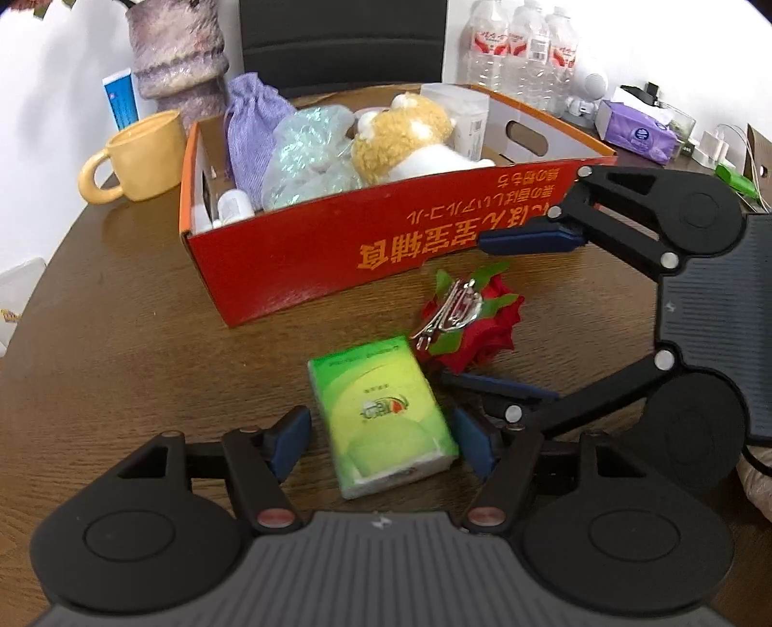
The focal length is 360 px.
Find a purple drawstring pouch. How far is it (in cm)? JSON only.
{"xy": [254, 130], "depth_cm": 27.2}
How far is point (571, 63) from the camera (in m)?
0.443
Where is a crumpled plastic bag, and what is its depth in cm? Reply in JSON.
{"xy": [304, 155], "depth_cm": 24.5}
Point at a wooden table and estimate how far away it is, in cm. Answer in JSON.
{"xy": [121, 338], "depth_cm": 19.8}
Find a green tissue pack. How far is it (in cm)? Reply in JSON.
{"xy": [384, 415], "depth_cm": 14.5}
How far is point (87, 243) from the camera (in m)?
0.276
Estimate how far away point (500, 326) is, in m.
0.159
